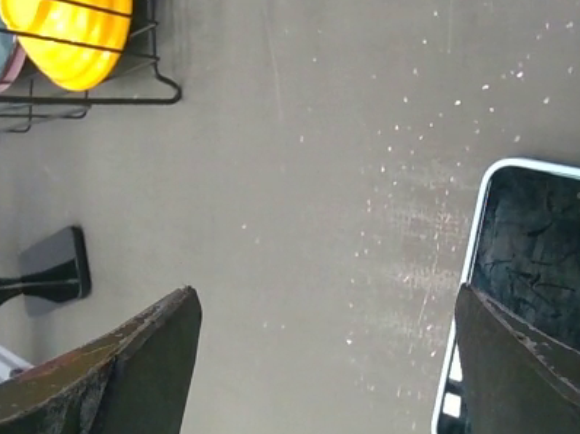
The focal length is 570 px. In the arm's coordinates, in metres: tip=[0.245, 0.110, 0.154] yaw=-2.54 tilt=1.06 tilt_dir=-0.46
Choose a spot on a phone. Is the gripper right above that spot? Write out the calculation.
Phone: pixel (564, 239)
Where the gripper would land: (526, 268)
Gap right in the image ≈ 0.016 m
Gap up in the image ≈ 0.013 m
Image right, in the arm's axes = (cos(yaw), sin(yaw)) = (cos(-2.54), sin(-2.54)) = (-0.824, -0.566)
Image up, in the arm's axes = (-sin(yaw), cos(yaw)) = (0.566, -0.824)
Move = gap right × image right + gap up × image up = 0.016 × (-0.824, -0.566) + 0.013 × (0.566, -0.824) = (-0.006, -0.020) m
New position = tip + move = (0.245, 0.110) + (-0.006, -0.020) = (0.239, 0.090) m
Length of the move = √((-0.006)² + (-0.020)²) = 0.021 m
Lined up (within 0.02 m)? 0.021 ≥ 0.02, so no
